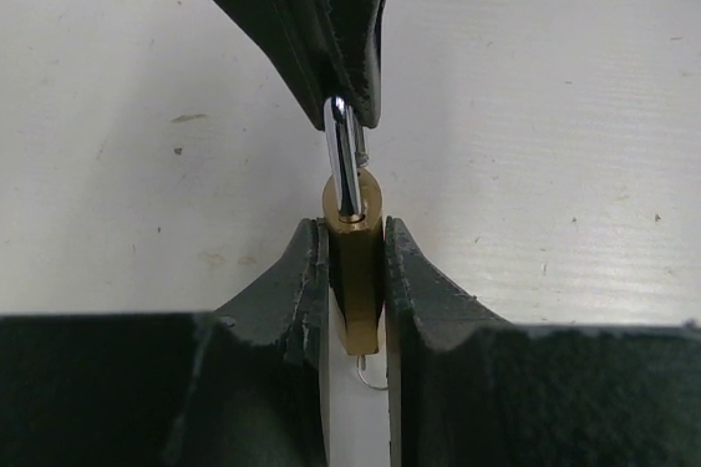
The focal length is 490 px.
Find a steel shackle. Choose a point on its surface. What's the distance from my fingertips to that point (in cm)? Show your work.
Where the fingertips would meet: at (363, 232), depth ≈ 14.9 cm
Steel shackle: at (344, 161), depth ≈ 12.4 cm
Forward = object depth - fingertip depth = 12.4 - 14.9 = -2.5 cm
Right of the fingertips ≈ -0.5 cm
Down from the fingertips ≈ -2.1 cm
Distance = sqrt(forward^2 + right^2 + down^2) = sqrt((-2.5)^2 + (-0.5)^2 + (-2.1)^2) = 3.3 cm
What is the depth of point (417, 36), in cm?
22.1
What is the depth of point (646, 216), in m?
0.176
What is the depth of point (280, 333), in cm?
6.6
